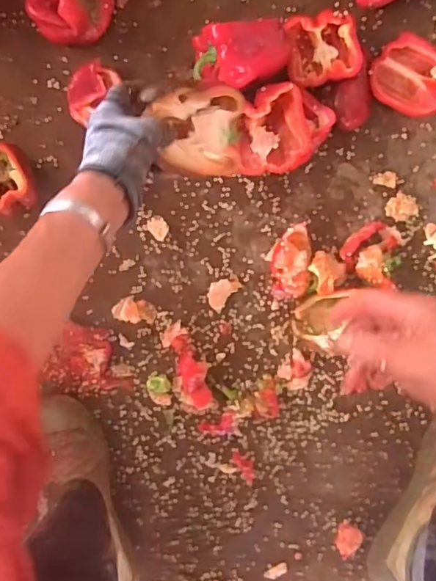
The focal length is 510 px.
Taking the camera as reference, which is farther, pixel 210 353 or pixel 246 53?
pixel 210 353

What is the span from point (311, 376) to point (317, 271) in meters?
0.131

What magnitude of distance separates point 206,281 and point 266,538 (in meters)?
0.327

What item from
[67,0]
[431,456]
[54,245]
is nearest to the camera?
[54,245]

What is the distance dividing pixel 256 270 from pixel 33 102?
1.135 feet

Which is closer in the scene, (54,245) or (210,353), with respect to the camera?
(54,245)

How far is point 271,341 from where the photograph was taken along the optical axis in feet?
2.073

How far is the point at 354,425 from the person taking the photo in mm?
643

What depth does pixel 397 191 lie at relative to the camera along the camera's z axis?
606mm

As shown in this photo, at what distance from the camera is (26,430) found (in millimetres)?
304

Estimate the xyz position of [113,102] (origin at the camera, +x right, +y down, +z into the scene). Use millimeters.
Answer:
(-94, -170, 449)

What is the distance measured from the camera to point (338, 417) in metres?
0.642

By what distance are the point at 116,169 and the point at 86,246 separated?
70 mm

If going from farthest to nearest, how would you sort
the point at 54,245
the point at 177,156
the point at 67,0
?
1. the point at 67,0
2. the point at 177,156
3. the point at 54,245

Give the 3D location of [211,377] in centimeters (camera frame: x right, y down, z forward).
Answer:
(-0.9, 10.5, 63.6)

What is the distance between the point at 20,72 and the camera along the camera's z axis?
0.612 meters

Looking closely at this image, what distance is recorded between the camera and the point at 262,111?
1.844 feet

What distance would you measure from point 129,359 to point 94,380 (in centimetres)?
5.0

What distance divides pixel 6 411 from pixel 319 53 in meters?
0.492

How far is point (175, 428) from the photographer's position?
646 millimetres

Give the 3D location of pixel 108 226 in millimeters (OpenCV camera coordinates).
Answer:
(-88, -51, 402)

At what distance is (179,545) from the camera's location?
2.169 feet
